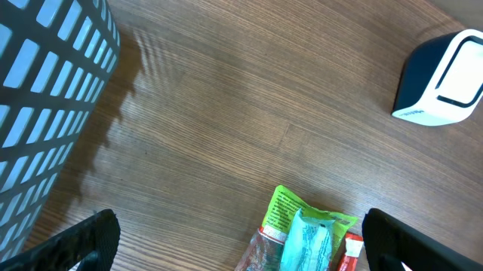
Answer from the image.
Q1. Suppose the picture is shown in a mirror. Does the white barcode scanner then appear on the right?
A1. no

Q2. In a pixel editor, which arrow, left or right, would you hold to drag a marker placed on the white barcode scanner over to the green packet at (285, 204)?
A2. left

